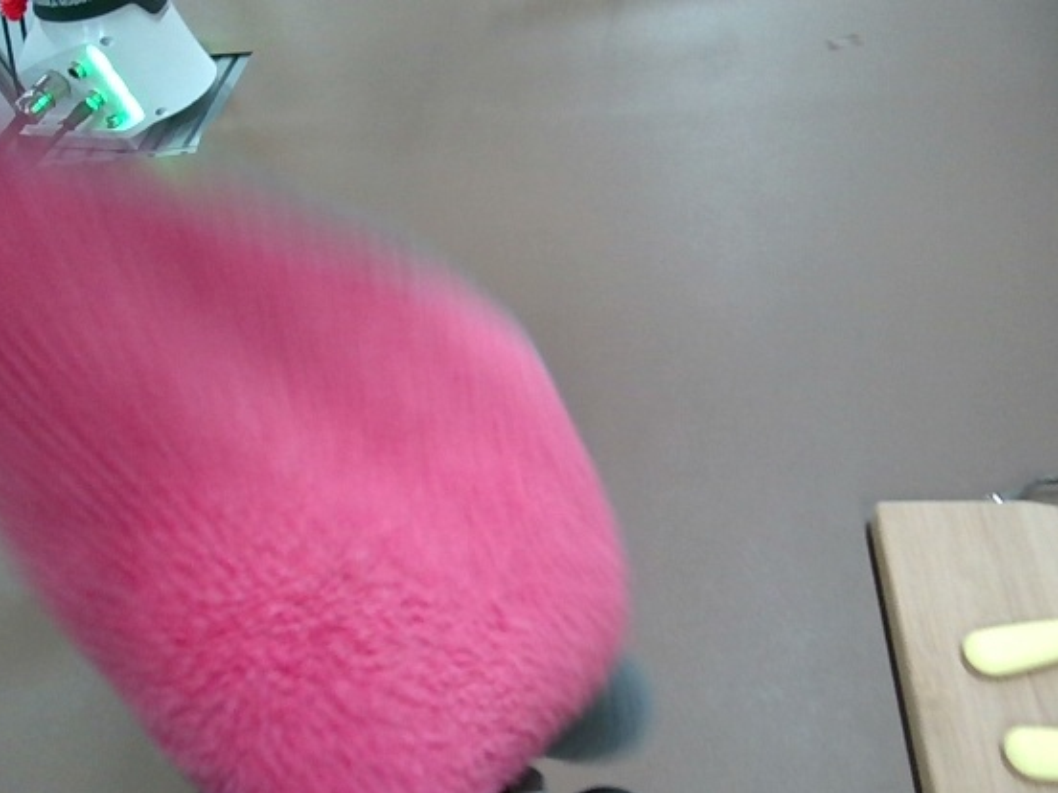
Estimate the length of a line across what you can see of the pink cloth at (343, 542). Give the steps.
Real size ≈ 11.7 cm
Opposite edges: (41, 170), (524, 765)
Size in the image = √((524 − 41)² + (765 − 170)²) = 766 px
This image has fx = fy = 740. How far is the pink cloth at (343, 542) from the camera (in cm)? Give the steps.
Depth = focal length × real size / size in the image = 740 × 11.7 / 766 = 11.3 cm
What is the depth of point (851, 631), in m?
0.392
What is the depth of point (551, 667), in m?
0.111
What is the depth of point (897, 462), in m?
0.441
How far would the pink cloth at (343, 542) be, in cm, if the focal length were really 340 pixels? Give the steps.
Depth = focal length × real size / size in the image = 340 × 11.7 / 766 = 5.2 cm
